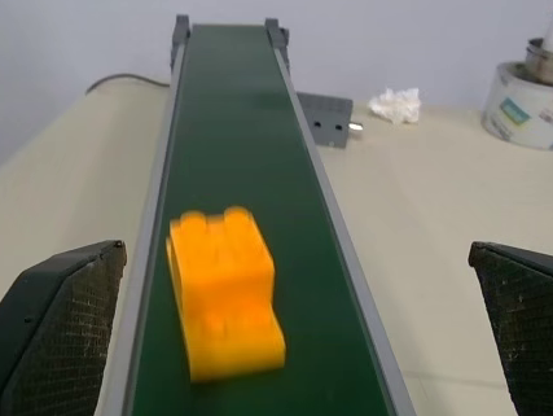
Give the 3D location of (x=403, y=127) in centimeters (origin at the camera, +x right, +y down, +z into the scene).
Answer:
(12.7, -8.1, 52.5)

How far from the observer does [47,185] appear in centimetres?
39.6

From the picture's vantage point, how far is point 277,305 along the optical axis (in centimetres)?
18.1

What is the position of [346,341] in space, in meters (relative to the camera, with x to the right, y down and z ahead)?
(0.023, 0.044, 0.170)

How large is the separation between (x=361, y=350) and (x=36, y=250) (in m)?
0.243

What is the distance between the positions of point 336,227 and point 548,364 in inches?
5.93

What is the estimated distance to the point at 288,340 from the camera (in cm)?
16.8

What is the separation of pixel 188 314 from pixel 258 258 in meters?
0.028

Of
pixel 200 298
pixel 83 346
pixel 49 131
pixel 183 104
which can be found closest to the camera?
pixel 83 346

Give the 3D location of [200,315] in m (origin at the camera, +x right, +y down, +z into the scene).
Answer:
(-0.024, 0.033, 0.158)

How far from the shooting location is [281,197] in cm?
24.7

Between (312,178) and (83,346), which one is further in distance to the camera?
(312,178)

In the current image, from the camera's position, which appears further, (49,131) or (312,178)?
(49,131)

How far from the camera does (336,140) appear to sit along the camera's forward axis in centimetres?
47.4

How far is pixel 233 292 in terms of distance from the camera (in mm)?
158

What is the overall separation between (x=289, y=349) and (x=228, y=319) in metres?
0.023

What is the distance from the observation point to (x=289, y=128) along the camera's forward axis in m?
0.320

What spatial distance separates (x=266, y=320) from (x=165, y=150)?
15.4 centimetres

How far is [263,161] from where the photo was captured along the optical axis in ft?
0.920

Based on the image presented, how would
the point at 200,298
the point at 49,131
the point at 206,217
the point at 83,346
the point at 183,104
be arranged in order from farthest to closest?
1. the point at 49,131
2. the point at 183,104
3. the point at 206,217
4. the point at 200,298
5. the point at 83,346

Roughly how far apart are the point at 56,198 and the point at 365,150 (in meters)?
0.269

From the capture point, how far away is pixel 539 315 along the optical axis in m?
0.082

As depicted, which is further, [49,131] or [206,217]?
[49,131]
